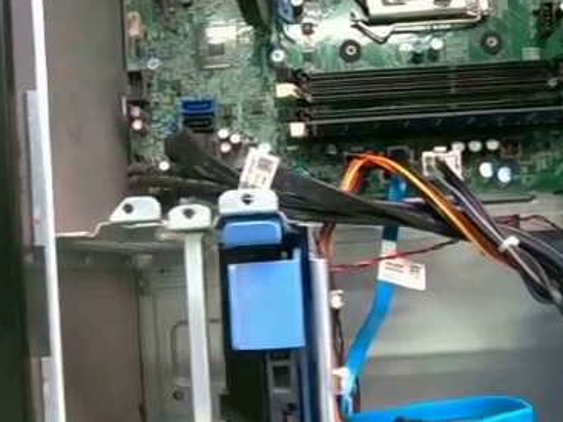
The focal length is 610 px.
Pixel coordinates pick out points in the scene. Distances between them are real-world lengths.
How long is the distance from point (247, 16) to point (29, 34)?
0.14 m

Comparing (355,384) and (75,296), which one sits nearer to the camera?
(75,296)

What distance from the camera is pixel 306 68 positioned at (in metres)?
0.33

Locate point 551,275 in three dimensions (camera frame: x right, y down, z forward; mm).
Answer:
(116, 27, 254)

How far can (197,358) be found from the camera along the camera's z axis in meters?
0.18

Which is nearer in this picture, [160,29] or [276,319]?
[276,319]

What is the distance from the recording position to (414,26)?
0.33 m

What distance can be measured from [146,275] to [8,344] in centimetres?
17.2

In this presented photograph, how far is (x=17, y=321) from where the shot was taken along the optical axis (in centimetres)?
16.8

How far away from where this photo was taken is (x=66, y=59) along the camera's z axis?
0.26m

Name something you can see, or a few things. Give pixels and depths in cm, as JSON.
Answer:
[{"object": "motherboard", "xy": [419, 34], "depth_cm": 32.8}, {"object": "disk", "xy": [264, 298], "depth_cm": 18.0}]

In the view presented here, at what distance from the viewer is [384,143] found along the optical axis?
0.32 meters

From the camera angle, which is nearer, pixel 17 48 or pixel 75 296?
pixel 17 48

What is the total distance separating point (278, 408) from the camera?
182mm

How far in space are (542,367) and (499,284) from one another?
5.2cm

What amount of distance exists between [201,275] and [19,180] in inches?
2.26

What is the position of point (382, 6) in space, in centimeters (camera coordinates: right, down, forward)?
(5.3, -10.6, 32.7)

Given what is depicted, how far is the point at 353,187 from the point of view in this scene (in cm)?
28.2
